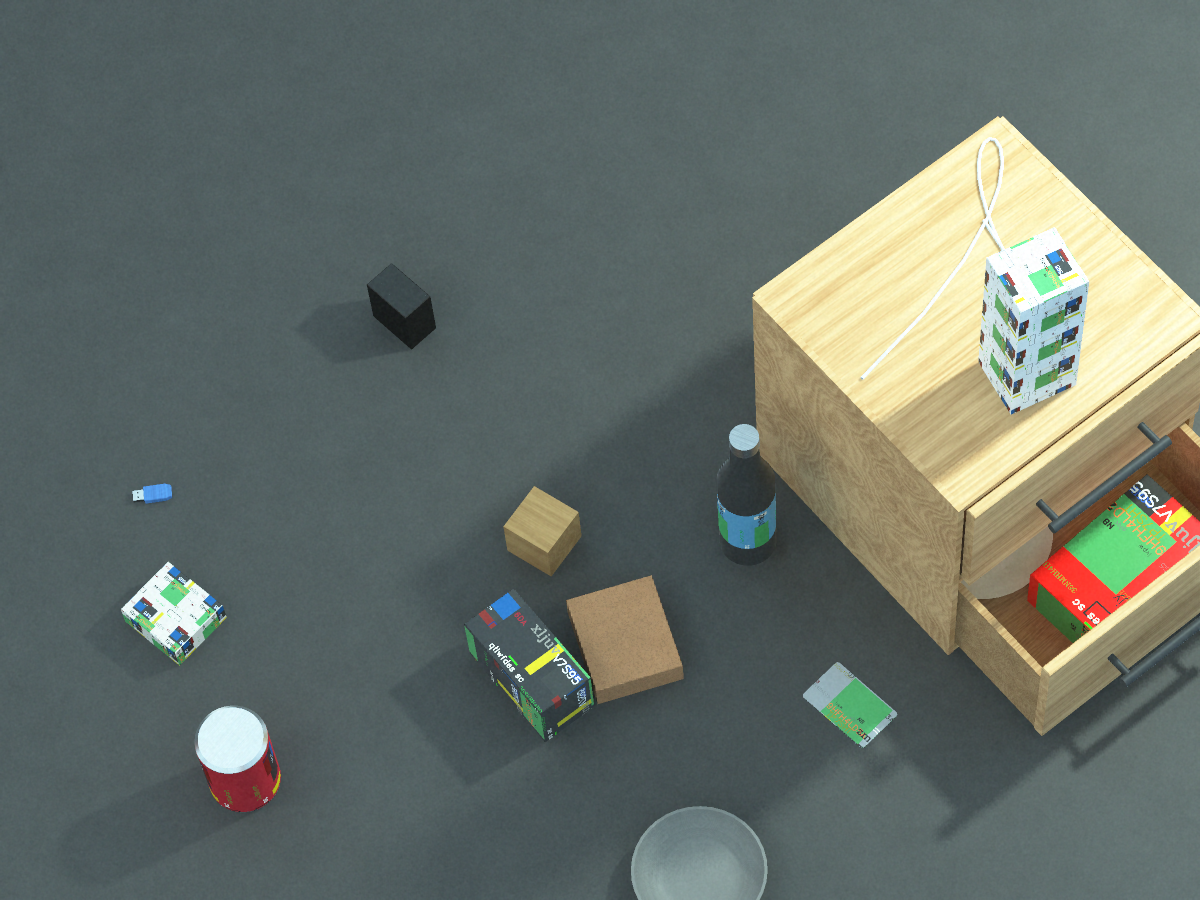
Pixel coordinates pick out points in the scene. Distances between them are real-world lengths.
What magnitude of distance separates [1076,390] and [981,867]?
49.9cm

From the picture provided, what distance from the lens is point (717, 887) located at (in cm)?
374.4

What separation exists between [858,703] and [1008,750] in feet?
0.527

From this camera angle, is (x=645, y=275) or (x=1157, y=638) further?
(x=645, y=275)

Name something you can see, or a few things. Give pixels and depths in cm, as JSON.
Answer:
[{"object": "card", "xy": [850, 705], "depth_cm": 383.2}, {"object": "USB stick", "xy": [153, 493], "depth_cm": 398.1}]

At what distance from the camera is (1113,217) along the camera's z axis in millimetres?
4088

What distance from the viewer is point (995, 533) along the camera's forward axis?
364.1 cm

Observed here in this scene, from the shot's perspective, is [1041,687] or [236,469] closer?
[1041,687]

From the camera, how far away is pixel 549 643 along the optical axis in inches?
149.67

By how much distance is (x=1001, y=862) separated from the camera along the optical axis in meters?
3.745

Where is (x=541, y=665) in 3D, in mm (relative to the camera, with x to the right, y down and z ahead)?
(-59, 219, 3791)

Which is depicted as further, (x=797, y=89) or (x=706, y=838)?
(x=797, y=89)

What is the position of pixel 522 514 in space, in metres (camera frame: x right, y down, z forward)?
(-0.081, 0.067, 3.892)

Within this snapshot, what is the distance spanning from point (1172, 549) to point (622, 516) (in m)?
0.578

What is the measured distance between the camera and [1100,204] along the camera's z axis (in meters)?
4.096

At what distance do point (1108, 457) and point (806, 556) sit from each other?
37.4 cm

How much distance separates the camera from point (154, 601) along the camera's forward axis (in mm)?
3894

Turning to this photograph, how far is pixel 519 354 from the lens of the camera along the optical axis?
4.046 meters
